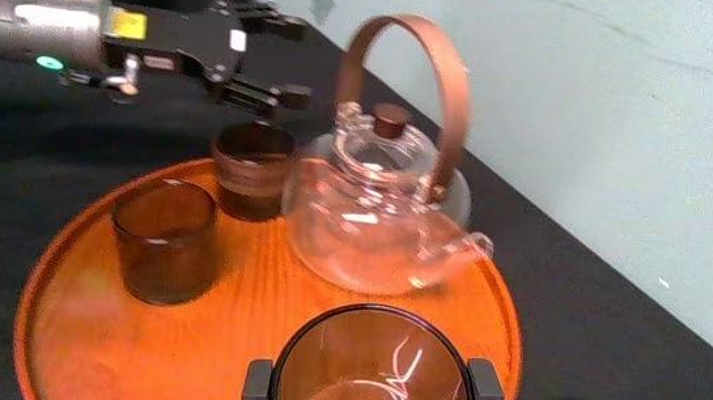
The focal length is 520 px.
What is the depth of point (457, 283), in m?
0.403
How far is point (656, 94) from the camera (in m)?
0.402
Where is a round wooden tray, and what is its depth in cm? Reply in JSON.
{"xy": [115, 370], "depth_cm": 30.3}
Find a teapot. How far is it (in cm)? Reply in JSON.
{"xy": [377, 200], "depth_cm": 34.5}
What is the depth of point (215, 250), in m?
0.356
